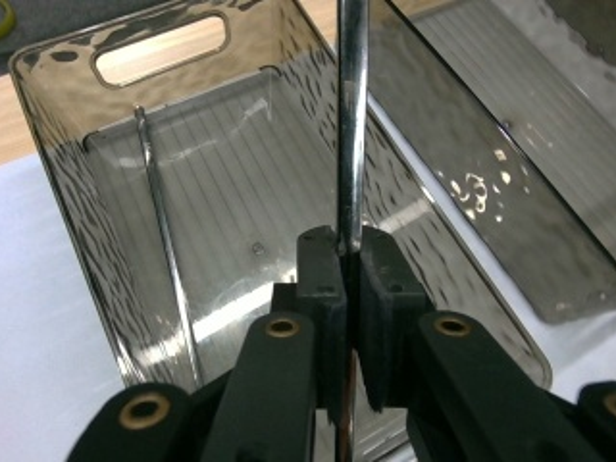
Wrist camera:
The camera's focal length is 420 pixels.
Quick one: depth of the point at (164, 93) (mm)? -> It's about 287 millimetres away.
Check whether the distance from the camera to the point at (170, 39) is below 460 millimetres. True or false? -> True
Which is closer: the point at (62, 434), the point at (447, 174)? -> The point at (62, 434) is closer.
